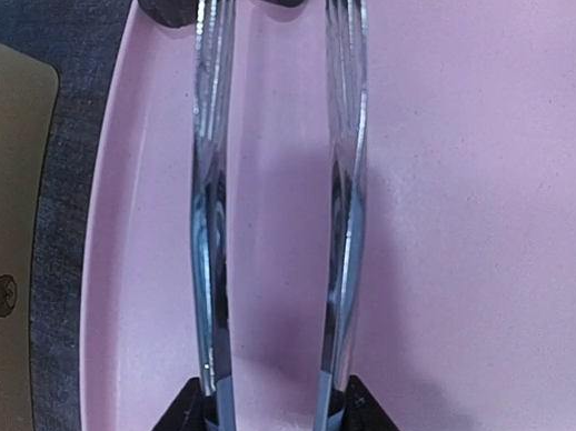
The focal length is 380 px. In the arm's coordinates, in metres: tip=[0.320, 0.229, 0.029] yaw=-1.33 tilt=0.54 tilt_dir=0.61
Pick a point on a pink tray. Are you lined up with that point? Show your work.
Pink tray: pixel (488, 339)
Going straight down, the gripper lands at: (285, 371)
Offset right in the image ≈ 0.063 m
Offset up in the image ≈ 0.008 m
Image right, in the arm's axes = (cos(yaw), sin(yaw)) = (cos(-1.33), sin(-1.33)) = (0.238, -0.971)
Image up, in the arm's axes = (-sin(yaw), cos(yaw)) = (0.971, 0.238)
Move = offset right * image right + offset up * image up = 0.063 * (0.238, -0.971) + 0.008 * (0.971, 0.238) = (0.023, -0.059) m
Goal = tip + move = (0.320, 0.229) + (0.023, -0.059) = (0.343, 0.170) m
Length of the move = sqrt(0.023^2 + (-0.059)^2) = 0.063 m
Lined up (within 0.02 m)? 0.063 >= 0.02, so no
